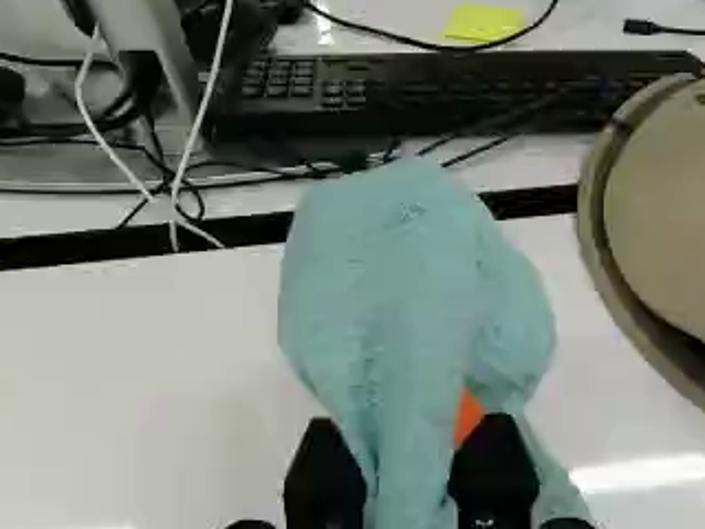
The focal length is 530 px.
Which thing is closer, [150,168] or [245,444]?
[245,444]

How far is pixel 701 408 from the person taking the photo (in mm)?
250

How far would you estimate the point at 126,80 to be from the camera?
37.1 cm

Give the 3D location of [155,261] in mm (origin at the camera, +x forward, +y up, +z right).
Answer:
(356, 1, -126)

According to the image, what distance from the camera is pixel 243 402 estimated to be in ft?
0.903

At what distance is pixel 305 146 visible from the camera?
414 mm

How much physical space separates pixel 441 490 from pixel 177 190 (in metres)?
0.303

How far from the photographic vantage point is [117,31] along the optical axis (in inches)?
13.68

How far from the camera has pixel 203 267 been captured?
1.144 ft

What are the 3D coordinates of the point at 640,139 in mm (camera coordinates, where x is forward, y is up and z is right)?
(380, 92, 214)

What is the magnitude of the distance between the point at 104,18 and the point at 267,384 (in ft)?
0.789

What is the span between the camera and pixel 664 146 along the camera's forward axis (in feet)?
1.218

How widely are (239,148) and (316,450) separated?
326 millimetres

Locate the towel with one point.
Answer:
[397,294]

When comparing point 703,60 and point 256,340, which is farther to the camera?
point 703,60

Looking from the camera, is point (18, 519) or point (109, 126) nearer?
point (18, 519)

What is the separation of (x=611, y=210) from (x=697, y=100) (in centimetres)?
12.7

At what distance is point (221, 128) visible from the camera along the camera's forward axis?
413mm
